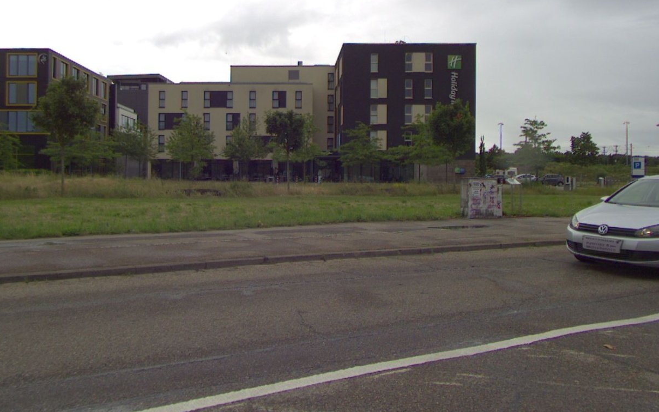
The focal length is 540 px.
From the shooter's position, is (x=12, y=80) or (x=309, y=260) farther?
(x=12, y=80)

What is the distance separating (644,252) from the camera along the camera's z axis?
29.2ft

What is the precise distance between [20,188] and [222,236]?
16.7 metres

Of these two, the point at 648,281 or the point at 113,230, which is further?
the point at 113,230

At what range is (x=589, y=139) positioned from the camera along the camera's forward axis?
202ft

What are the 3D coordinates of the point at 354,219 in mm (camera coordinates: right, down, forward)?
(545, 301, 12915)

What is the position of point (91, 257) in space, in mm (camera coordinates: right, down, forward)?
(-3294, 698, 7156)

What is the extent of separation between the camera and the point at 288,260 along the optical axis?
7.69 m

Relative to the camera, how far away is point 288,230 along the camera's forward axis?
415 inches

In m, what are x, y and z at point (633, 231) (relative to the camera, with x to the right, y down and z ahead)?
(4.61, 0.35, 8.92)

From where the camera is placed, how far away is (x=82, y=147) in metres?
42.2

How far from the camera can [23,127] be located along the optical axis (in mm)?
61730

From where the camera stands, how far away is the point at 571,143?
203ft

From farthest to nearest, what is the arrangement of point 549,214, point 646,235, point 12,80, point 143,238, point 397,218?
point 12,80
point 549,214
point 397,218
point 143,238
point 646,235

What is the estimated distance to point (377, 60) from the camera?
6450 centimetres

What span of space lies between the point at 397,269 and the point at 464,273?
85 cm

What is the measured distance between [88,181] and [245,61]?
52.1 meters

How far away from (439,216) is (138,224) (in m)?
7.53

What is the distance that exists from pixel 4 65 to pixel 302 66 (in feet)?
129

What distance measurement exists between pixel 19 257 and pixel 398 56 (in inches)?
2434

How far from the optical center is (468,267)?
7850 millimetres

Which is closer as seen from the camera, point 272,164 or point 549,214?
point 549,214

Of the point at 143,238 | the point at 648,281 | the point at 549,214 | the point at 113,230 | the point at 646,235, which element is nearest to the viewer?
the point at 648,281
